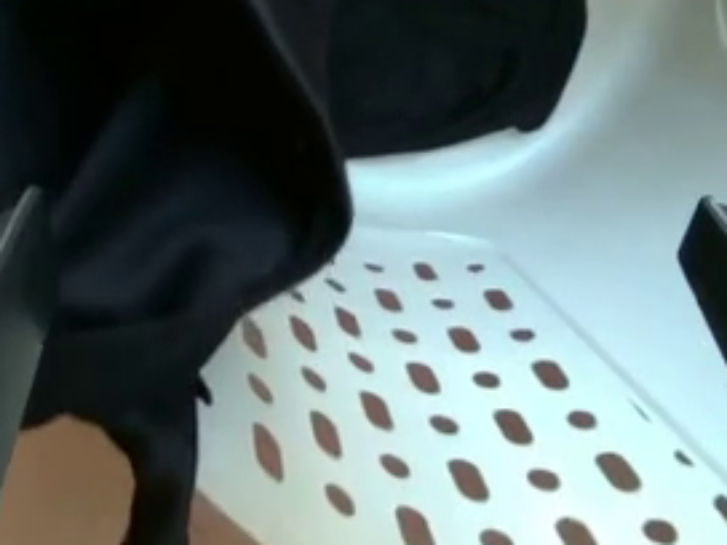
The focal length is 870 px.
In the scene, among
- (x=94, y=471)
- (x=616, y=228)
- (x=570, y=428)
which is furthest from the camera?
(x=94, y=471)

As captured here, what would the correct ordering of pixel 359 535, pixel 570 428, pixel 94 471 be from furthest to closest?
pixel 94 471
pixel 570 428
pixel 359 535

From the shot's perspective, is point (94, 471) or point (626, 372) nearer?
point (626, 372)

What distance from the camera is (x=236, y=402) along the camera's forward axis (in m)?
0.294

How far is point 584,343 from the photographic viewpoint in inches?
17.21

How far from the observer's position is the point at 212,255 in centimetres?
19.0

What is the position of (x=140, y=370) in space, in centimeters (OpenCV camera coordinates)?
(-5.0, 2.2, 19.5)

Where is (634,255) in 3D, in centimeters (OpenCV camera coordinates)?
(14.3, -0.9, 46.7)

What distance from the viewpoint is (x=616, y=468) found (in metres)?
0.374

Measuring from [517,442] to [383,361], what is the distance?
6.8 centimetres

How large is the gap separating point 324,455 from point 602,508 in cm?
12.1

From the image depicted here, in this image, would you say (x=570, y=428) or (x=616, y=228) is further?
(x=616, y=228)

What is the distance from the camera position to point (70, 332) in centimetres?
18.1

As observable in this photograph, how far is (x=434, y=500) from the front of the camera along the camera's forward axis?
0.336 metres

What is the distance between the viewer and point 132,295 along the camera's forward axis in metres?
0.184

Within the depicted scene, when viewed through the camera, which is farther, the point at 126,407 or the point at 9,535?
the point at 9,535

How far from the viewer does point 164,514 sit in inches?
9.08

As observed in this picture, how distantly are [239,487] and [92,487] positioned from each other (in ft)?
1.283

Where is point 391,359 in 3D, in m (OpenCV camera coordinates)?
(0.013, 0.039, 0.401)

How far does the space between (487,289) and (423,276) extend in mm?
35

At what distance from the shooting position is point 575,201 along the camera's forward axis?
20.15 inches

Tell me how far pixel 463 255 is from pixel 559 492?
17.2 cm

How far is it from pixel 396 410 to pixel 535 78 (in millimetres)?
248
